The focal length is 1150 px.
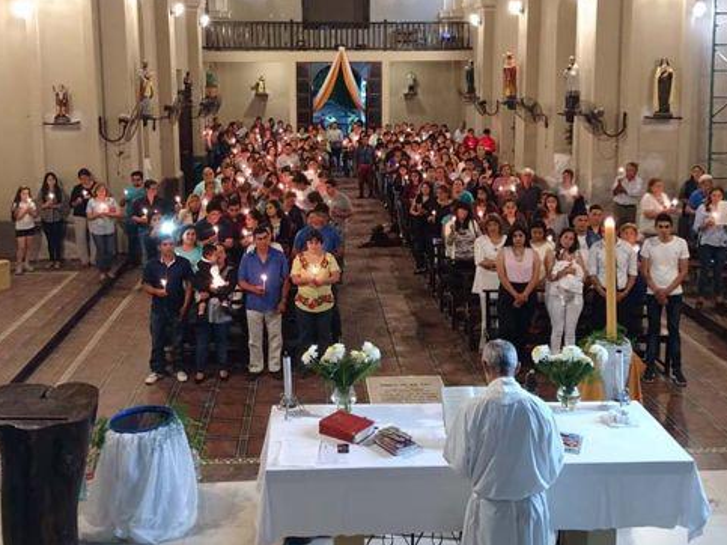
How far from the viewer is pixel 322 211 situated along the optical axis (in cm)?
1260

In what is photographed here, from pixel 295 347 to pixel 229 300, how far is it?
2.99ft

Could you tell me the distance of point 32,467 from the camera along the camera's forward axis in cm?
655

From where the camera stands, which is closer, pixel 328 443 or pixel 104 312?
pixel 328 443

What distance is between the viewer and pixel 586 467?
6.26 m

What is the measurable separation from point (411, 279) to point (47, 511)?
34.5 ft

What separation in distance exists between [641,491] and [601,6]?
1297cm

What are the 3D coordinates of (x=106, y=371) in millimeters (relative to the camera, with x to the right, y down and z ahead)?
(-2638, 1010, 11721)

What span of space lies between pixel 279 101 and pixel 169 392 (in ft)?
89.4

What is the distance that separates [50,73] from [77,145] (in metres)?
1.13

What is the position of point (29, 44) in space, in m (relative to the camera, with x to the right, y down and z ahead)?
(-4.96, -3.38, 16.95)

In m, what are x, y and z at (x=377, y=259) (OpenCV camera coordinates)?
(0.22, -0.21, 18.57)

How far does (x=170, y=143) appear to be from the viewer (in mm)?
23277

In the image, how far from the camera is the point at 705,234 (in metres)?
13.6

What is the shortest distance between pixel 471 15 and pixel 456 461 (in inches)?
1080

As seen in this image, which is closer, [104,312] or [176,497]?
[176,497]

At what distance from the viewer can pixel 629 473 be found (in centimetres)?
631

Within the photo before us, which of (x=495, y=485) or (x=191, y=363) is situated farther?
(x=191, y=363)

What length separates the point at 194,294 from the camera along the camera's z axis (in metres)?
11.3

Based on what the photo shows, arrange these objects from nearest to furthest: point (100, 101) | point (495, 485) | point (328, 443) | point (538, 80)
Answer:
1. point (495, 485)
2. point (328, 443)
3. point (100, 101)
4. point (538, 80)

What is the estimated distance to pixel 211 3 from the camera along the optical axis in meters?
35.5

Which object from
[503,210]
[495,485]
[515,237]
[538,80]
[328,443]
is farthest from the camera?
[538,80]

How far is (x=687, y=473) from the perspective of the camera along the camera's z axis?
6343 millimetres
